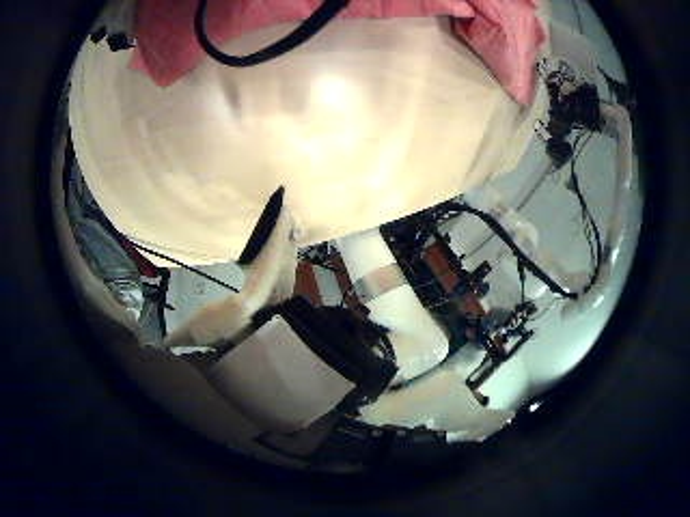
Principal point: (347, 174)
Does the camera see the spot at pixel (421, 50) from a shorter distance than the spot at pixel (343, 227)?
Yes.
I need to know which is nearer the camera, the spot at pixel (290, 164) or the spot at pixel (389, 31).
Going with the spot at pixel (389, 31).
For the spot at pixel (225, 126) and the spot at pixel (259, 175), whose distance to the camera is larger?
The spot at pixel (259, 175) sits farther back.
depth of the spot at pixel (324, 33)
It's 9.2 cm away.
